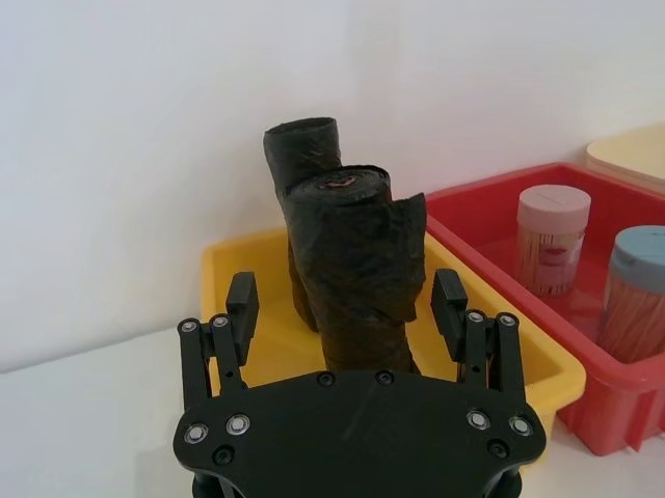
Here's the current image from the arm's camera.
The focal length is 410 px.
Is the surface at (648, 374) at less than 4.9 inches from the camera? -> Nope
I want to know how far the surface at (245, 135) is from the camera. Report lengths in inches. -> 14.1 inches.
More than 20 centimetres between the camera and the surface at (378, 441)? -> Nope
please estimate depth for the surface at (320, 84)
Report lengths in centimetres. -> 35.4 centimetres, roughly.
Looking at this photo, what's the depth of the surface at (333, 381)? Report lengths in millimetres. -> The depth is 117 millimetres.
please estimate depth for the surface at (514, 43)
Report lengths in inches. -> Its depth is about 14.5 inches.
